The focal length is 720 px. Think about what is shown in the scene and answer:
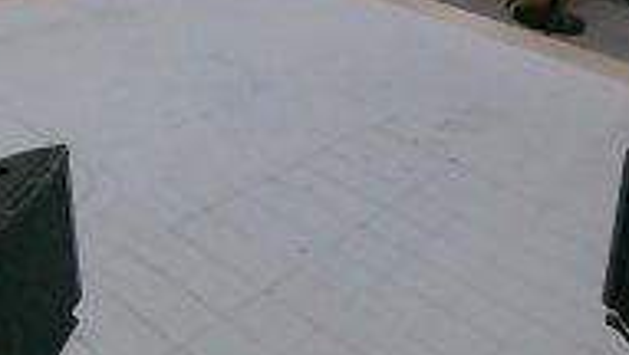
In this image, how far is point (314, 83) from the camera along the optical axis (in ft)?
1.337

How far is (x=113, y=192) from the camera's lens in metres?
0.285

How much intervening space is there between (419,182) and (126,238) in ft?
0.444

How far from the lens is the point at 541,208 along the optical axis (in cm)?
32.3

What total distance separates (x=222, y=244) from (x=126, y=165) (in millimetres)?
66

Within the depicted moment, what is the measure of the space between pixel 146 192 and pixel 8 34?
189mm

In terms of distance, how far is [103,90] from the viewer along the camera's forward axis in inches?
14.27

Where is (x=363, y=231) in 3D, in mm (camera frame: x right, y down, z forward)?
(19, 21, 288)

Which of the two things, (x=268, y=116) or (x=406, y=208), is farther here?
(x=268, y=116)

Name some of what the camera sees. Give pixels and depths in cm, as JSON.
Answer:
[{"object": "gridded white mat", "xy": [284, 169], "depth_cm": 32.1}]

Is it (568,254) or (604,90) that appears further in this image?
(604,90)

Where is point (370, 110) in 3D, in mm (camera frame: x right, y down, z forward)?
(30, -37, 386)

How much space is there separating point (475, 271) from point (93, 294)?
140 mm

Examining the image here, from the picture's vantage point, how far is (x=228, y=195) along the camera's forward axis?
296 mm

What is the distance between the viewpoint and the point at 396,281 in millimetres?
264

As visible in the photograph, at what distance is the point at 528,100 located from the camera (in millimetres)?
429

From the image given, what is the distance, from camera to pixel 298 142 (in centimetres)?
34.3

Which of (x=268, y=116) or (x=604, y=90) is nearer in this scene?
(x=268, y=116)
